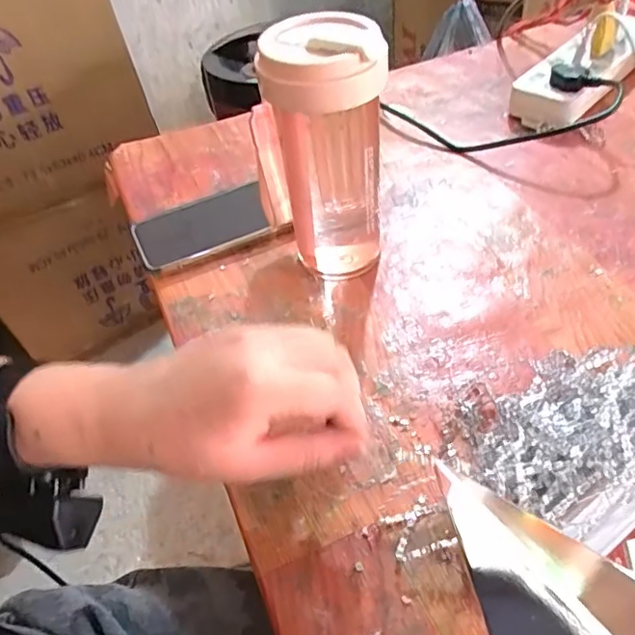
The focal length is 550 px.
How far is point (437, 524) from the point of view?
12.12 inches

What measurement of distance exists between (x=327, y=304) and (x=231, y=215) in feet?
0.552

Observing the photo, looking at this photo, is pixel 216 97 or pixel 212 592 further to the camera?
pixel 216 97

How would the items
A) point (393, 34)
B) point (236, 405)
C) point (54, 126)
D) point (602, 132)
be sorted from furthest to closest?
point (393, 34)
point (54, 126)
point (602, 132)
point (236, 405)

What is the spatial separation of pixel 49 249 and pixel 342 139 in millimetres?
1227

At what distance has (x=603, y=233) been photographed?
47.0 centimetres

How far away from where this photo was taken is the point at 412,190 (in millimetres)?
549

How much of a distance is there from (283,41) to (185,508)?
1056 millimetres

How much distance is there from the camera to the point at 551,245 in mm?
469

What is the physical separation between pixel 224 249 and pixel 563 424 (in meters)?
0.329

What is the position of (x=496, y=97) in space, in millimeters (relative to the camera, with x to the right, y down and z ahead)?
(207, -249, 653)

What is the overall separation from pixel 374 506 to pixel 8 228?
1.306m

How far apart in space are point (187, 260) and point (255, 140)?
12.9 cm

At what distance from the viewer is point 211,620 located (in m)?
0.381

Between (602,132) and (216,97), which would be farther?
(216,97)

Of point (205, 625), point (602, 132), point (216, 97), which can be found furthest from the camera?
point (216, 97)

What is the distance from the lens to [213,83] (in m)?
1.021

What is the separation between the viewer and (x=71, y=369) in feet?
0.988

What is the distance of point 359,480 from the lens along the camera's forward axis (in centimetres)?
33.4

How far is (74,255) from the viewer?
4.756ft

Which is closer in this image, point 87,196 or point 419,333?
point 419,333

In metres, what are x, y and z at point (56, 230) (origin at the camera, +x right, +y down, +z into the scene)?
(-0.630, -0.203, 1.398)

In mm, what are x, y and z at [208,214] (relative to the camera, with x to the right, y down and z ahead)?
(-106, -99, 561)
